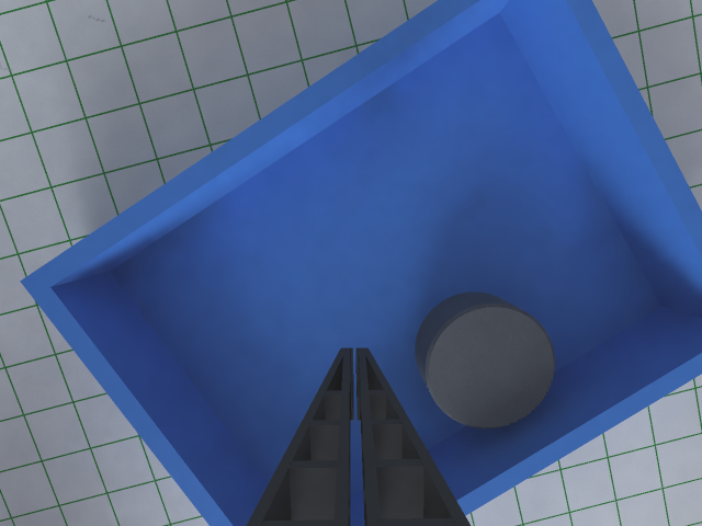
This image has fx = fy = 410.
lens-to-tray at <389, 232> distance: 5.7 inches
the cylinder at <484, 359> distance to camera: 5.1 inches
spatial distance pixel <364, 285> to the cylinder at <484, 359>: 1.8 inches
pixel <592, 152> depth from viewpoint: 5.3 inches
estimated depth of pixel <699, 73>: 5.6 inches
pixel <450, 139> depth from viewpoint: 5.5 inches
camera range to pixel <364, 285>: 5.7 inches
